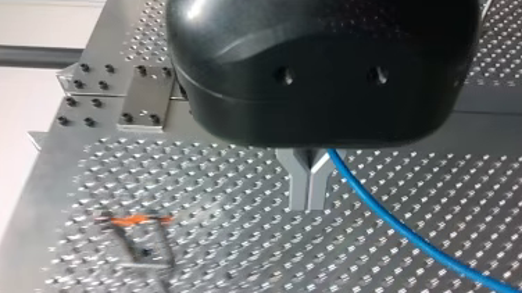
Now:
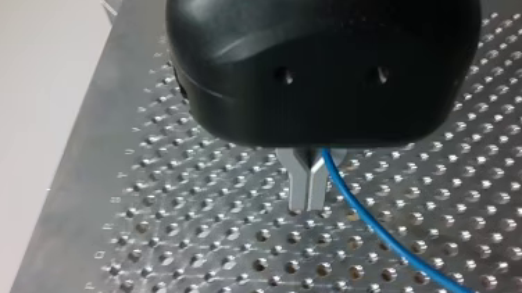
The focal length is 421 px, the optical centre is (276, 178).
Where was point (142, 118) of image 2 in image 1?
[48, 258]
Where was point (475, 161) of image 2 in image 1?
[326, 291]
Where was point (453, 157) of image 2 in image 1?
[309, 288]
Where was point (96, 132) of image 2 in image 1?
[7, 273]
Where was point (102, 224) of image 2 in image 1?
out of view
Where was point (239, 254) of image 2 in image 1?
out of view
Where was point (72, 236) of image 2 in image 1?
out of view
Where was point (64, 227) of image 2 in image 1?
out of view
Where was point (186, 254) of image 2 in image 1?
out of view
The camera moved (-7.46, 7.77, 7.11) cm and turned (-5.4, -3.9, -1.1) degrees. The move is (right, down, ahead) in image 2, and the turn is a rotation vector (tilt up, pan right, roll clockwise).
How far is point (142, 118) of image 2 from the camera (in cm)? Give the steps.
Same point in image 1: (48, 258)
Lens distortion: small
With the camera's turn undone = (48, 258) rotated by (5.4, 3.9, 1.1) degrees = (85, 212)
Parallax in y = 212 - 118 = 94 px
Pixels from centre = 212 - 178 = 34 px
Depth = (focal length · move down - pixels from centre · move ahead) / parallax = (421 · 7.77 - 34 · 7.11) / 94 = (3271.17 - 241.74) / 94 = 3029.43 / 94 = 32.2 cm
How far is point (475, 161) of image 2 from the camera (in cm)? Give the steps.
Same point in image 1: (326, 291)
Lens distortion: small
With the camera's turn undone = (326, 291) rotated by (5.4, 3.9, 1.1) degrees = (352, 251)
Parallax in x = 352 - 475 = -123 px
Pixels from centre = 352 - 276 = 76 px
Depth = (focal length · move right - pixels from centre · move ahead) / parallax = (421 · (-7.46) - 76 · 7.11) / (-123) = (-3140.66 - 540.36) / (-123) = -3681.02 / (-123) = 29.9 cm
